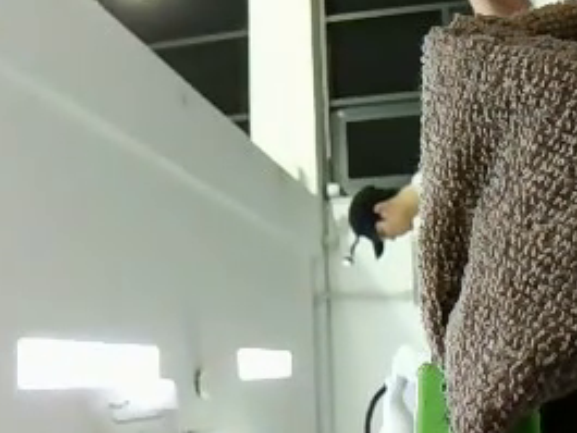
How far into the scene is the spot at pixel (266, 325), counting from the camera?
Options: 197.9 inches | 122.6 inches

197.9 inches

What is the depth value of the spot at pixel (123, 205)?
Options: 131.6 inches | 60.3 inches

131.6 inches

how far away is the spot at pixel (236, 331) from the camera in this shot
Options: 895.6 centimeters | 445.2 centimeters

445.2 centimeters

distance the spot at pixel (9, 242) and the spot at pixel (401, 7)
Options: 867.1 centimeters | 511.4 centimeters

511.4 centimeters

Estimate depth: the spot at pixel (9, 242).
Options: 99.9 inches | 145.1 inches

99.9 inches

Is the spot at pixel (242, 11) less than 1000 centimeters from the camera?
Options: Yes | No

Yes

